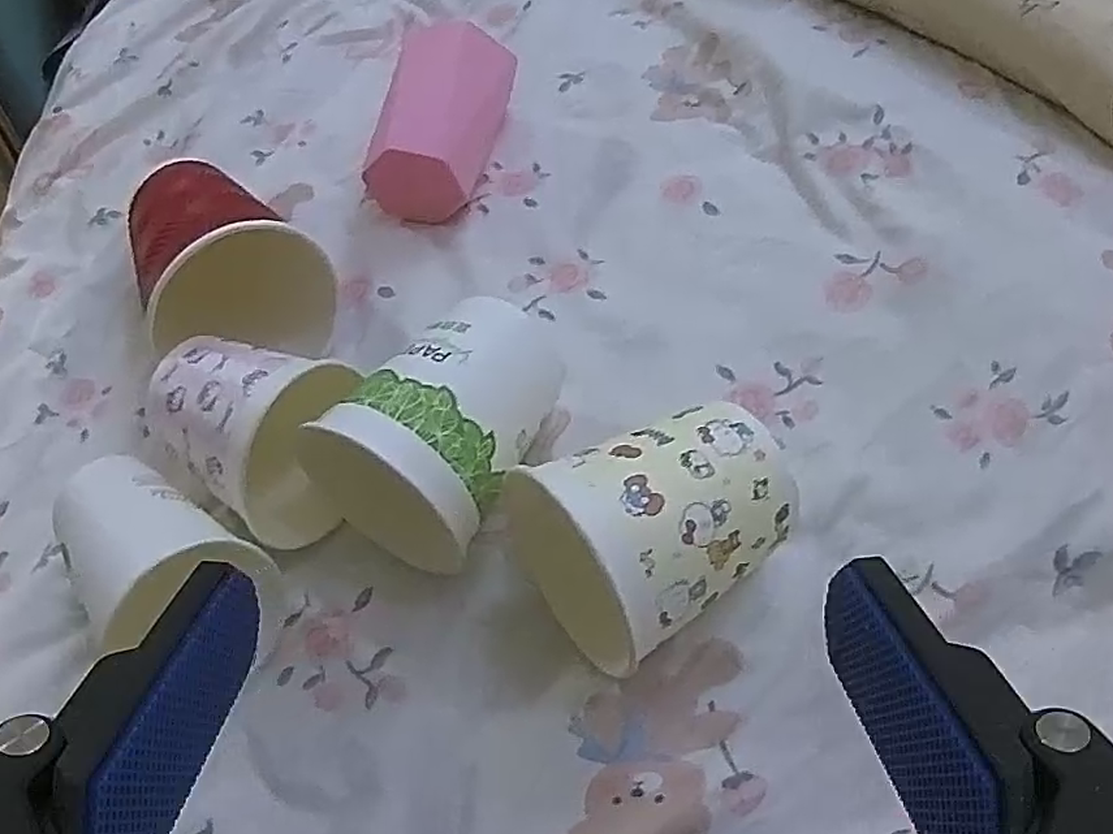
- Is the red cup near (221,266) lost if only the right half of the frame is kept?
- Yes
- In standard image pixel coordinates, would the check x(the red cup near (221,266)) > x(the pink cup near (445,107)) pass?
- No
